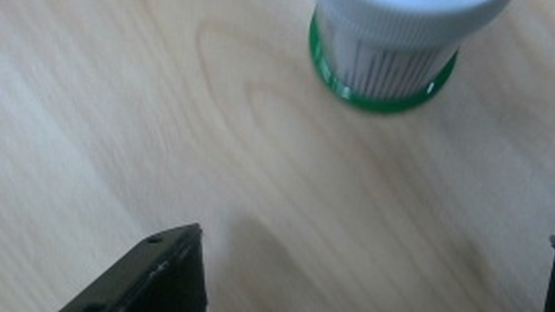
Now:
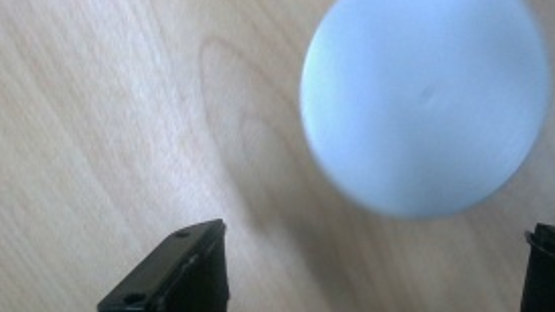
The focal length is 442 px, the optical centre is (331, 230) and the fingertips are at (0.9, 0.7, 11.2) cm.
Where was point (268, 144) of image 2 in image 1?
[281, 112]
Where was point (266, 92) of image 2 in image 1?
[269, 60]
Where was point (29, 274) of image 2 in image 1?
out of view
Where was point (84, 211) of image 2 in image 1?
[96, 226]
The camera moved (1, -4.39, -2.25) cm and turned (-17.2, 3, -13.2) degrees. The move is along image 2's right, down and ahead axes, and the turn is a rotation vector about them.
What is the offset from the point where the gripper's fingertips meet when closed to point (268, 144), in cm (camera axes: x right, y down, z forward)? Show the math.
Same point in image 1: (281, 112)
Lens distortion: small
Corrected for the turn = (281, 112) rotated by (17.2, -3, 13.2) degrees = (298, -61)
Parallax in y = -61 - 144 = -205 px
Pixels from centre = -61 - 230 = -291 px
Depth = (focal length · move down - pixels from centre · move ahead) / parallax = (442 · (-4.39) - (-291) · (-2.25)) / (-205) = (-1940.38 - 654.75) / (-205) = -2595.13 / (-205) = 12.7 cm
Right of the camera = (x - centre x) · depth / focal length = (268 - 331) · 12.7 / 442 = -1.8 cm
Down from the camera = (y - centre y) · depth / focal length = (144 - 230) · 12.7 / 442 = -2.5 cm
Offset = (right, down, depth) - fingertips = (-1.8, -2.5, 12.7) - (0.9, 0.7, 11.2) = (-2.7, -3.2, 1.5) cm
Between the fingers? no
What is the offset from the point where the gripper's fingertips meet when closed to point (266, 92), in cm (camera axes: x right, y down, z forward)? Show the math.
Same point in image 1: (269, 60)
Lens distortion: small
Corrected for the turn = (269, 60) rotated by (17.2, -3, 13.2) degrees = (297, -135)
Parallax in y = -135 - 92 = -227 px
Pixels from centre = -135 - 230 = -365 px
Depth = (focal length · move down - pixels from centre · move ahead) / parallax = (442 · (-4.39) - (-365) · (-2.25)) / (-227) = (-1940.38 - 821.25) / (-227) = -2761.63 / (-227) = 12.2 cm
Right of the camera = (x - centre x) · depth / focal length = (266 - 331) · 12.2 / 442 = -1.8 cm
Down from the camera = (y - centre y) · depth / focal length = (92 - 230) · 12.2 / 442 = -3.8 cm
Offset = (right, down, depth) - fingertips = (-1.8, -3.8, 12.2) - (0.9, 0.7, 11.2) = (-2.7, -4.5, 1.0) cm
Between the fingers? no
